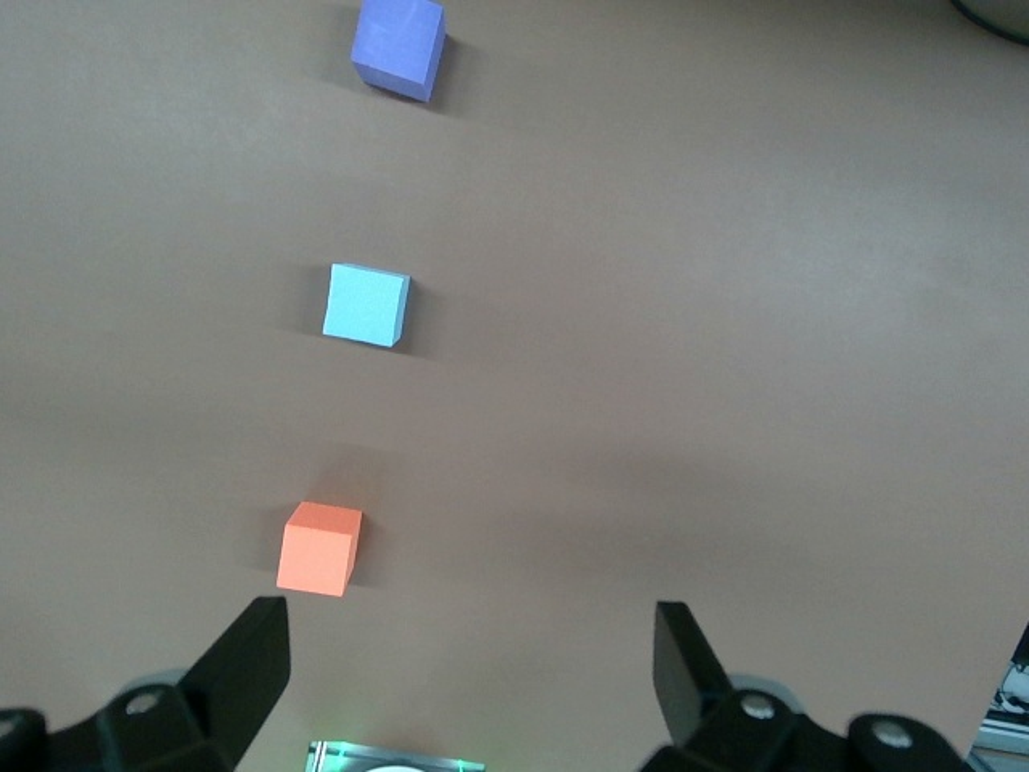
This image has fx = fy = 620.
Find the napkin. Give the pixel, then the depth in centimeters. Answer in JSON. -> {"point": null, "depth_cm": null}
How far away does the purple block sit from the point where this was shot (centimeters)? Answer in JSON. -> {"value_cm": 48.2}
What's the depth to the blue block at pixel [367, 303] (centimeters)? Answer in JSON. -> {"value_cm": 51.5}
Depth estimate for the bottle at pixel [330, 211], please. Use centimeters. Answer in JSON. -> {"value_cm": null}
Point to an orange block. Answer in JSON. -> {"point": [320, 549]}
